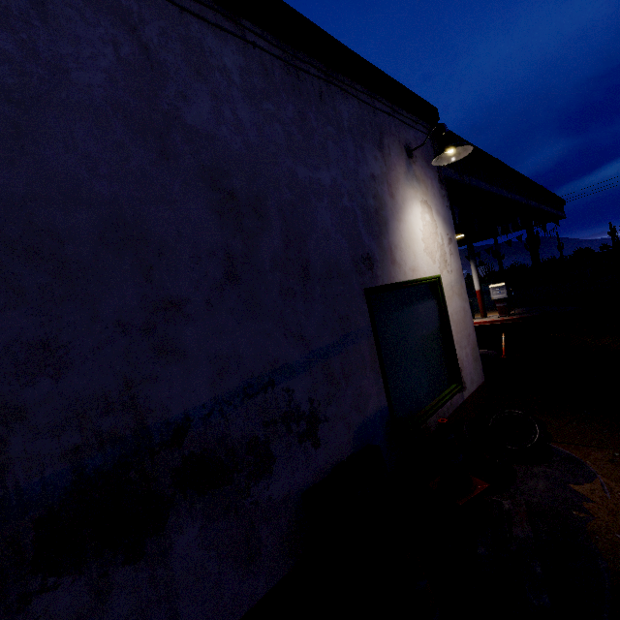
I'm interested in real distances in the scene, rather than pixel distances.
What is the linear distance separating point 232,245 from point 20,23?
4.59ft

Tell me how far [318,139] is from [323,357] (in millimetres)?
1997

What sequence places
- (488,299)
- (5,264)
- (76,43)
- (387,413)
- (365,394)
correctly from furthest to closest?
(488,299)
(387,413)
(365,394)
(76,43)
(5,264)

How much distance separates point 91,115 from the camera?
1625 mm

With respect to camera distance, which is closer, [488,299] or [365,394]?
[365,394]

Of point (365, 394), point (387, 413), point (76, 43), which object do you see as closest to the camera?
point (76, 43)

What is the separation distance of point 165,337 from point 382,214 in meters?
2.64

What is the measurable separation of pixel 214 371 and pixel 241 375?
0.19 meters

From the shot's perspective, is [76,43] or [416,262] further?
[416,262]

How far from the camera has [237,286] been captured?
2.08 metres

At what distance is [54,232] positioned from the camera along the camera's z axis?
4.78ft

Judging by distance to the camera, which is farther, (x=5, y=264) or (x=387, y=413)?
(x=387, y=413)

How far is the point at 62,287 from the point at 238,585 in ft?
6.28

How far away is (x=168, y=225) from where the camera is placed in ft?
5.97

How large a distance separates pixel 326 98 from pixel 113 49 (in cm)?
191

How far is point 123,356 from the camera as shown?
62.2 inches

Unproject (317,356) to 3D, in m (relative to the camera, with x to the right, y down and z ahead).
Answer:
(0.06, 0.38, 2.49)

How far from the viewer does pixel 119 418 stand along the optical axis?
60.4 inches

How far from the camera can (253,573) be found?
1.89 metres

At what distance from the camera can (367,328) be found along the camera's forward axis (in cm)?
299

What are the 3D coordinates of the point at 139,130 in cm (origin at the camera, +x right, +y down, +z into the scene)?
(-98, -103, 178)

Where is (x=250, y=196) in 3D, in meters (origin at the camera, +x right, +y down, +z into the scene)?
(-0.43, -0.83, 2.25)

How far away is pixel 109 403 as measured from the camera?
1.51 meters
